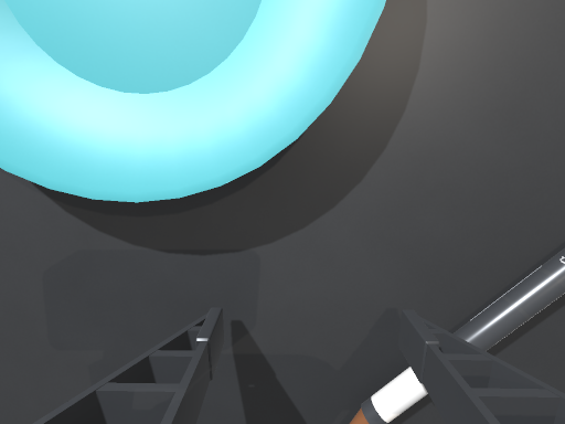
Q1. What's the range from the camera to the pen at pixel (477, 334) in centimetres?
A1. Depth: 10.2 centimetres.

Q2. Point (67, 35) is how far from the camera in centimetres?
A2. The depth is 8.5 centimetres.

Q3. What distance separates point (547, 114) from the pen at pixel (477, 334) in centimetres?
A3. About 8.3 centimetres apart.

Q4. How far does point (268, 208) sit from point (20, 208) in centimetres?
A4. Looks like 9.5 centimetres.

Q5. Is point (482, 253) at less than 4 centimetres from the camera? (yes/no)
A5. No.

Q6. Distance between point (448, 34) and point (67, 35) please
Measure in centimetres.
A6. approx 12.2 centimetres

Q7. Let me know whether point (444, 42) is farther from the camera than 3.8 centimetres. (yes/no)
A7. Yes.

